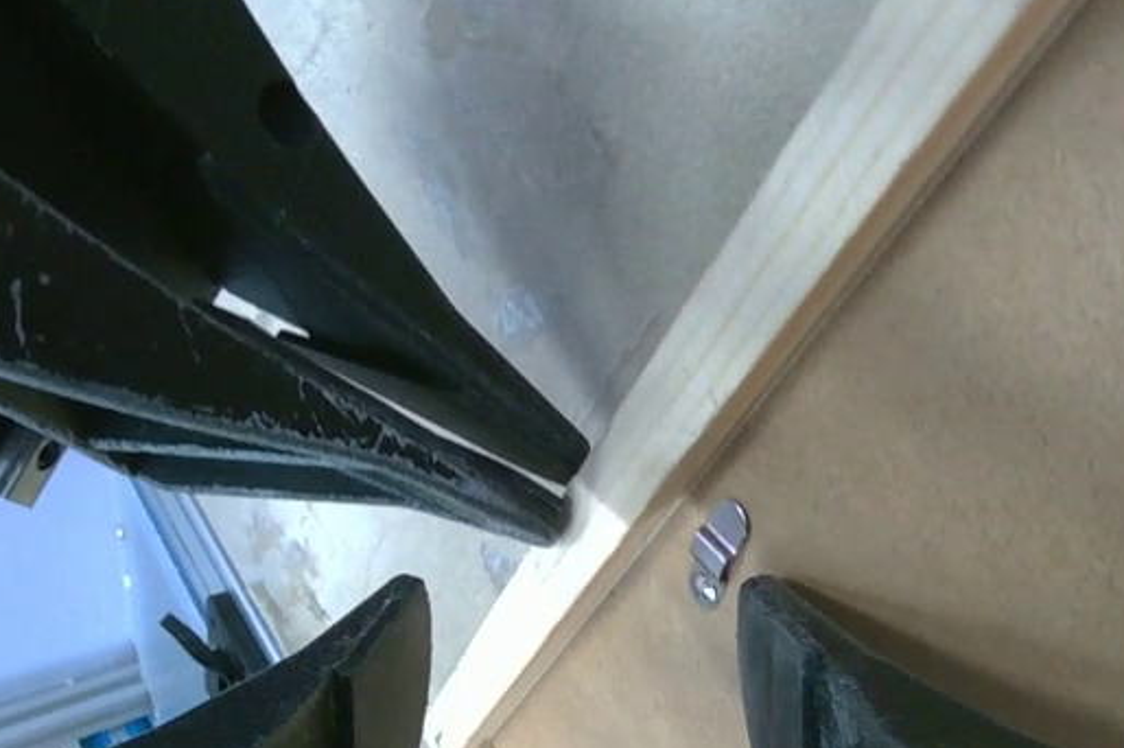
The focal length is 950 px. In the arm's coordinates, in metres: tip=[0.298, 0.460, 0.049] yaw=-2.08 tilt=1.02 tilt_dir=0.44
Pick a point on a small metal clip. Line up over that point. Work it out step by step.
Small metal clip: at (722, 536)
Spot straight below the gripper: (695, 556)
Error right in the image ≈ 0.006 m
Error up in the image ≈ 0.006 m
Image right, in the arm's axes = (cos(yaw), sin(yaw)) = (cos(-2.08), sin(-2.08)) = (-0.487, -0.873)
Image up, in the arm's axes = (-sin(yaw), cos(yaw)) = (0.873, -0.487)
Move = error right · image right + error up · image up = 0.006 · (-0.487, -0.873) + 0.006 · (0.873, -0.487) = (0.002, -0.008) m
Target = tip + move = (0.298, 0.460) + (0.002, -0.008) = (0.300, 0.452) m
Length of the move = √(0.002² + (-0.008)²) = 0.008 m
Already lined up (within 0.02 m)? 0.008 < 0.02, so yes
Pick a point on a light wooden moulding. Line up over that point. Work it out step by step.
Light wooden moulding: at (967, 20)
Spot straight below the gripper: (695, 556)
Error right in the image ≈ 0.045 m
Error up in the image ≈ 0.079 m
Image right, in the arm's axes = (cos(yaw), sin(yaw)) = (cos(-2.08), sin(-2.08)) = (-0.487, -0.873)
Image up, in the arm's axes = (-sin(yaw), cos(yaw)) = (0.873, -0.487)
Move = error right · image right + error up · image up = 0.045 · (-0.487, -0.873) + 0.079 · (0.873, -0.487) = (0.047, -0.078) m
Target = tip + move = (0.298, 0.460) + (0.047, -0.078) = (0.345, 0.382) m
Length of the move = √(0.047² + (-0.078)²) = 0.091 m
Already lined up (within 0.02 m)? 0.091 ≥ 0.02, so no
